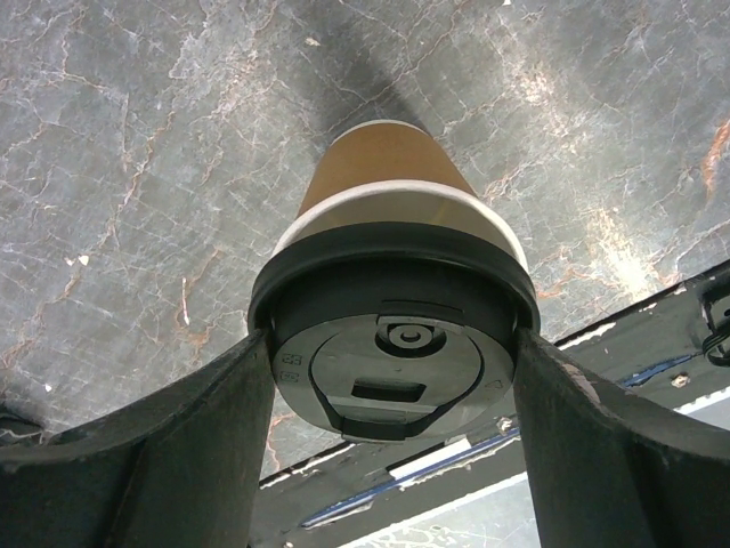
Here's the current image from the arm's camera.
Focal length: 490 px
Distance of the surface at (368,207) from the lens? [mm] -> 140 mm
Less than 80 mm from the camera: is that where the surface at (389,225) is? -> nope
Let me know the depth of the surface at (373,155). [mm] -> 174 mm
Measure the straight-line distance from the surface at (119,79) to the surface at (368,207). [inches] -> 5.5 in
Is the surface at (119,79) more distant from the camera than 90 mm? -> yep
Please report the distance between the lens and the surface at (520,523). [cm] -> 44.2 cm
